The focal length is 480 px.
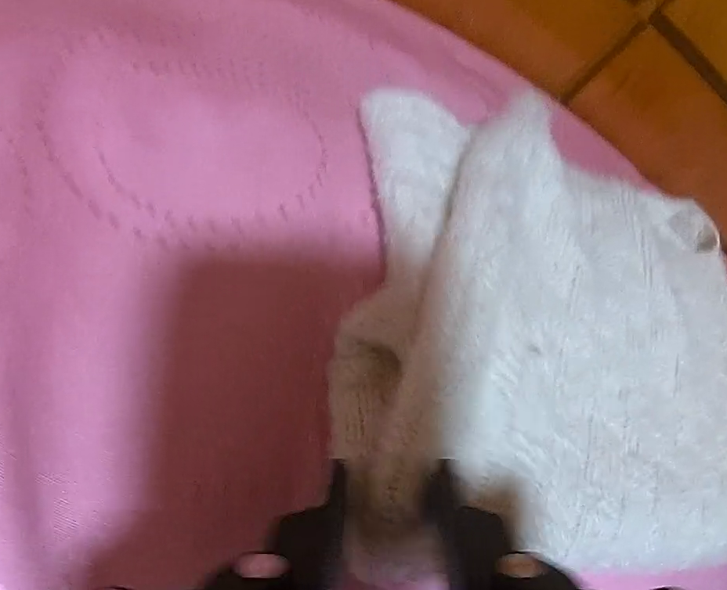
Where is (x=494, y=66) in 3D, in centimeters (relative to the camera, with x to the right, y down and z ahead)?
(12.5, -23.0, 42.8)

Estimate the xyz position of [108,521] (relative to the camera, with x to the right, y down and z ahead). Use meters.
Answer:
(-0.066, 0.055, 0.100)

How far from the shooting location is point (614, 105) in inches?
19.23

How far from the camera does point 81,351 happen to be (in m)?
0.120

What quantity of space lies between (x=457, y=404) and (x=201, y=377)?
0.074 m

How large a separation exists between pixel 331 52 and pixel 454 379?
24.3 cm

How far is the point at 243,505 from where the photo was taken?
0.391 ft

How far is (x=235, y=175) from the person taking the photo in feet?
0.600

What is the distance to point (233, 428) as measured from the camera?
0.426 feet

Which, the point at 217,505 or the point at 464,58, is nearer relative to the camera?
the point at 217,505

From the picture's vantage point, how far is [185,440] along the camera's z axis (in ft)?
0.399

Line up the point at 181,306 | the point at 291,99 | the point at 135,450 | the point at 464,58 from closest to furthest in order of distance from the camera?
the point at 135,450 → the point at 181,306 → the point at 291,99 → the point at 464,58

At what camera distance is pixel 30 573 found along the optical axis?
8.1 cm

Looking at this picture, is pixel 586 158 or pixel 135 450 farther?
pixel 586 158

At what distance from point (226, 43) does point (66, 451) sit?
0.748 ft

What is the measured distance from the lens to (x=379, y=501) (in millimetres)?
120

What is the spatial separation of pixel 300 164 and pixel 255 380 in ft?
0.341

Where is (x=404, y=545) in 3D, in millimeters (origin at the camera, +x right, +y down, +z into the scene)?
(11, 67, 118)

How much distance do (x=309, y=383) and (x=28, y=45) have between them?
21.1 cm

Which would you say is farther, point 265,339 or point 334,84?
point 334,84

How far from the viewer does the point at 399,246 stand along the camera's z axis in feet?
0.617

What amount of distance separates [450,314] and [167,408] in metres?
0.091

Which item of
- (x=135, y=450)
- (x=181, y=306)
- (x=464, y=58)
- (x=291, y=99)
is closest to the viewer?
(x=135, y=450)
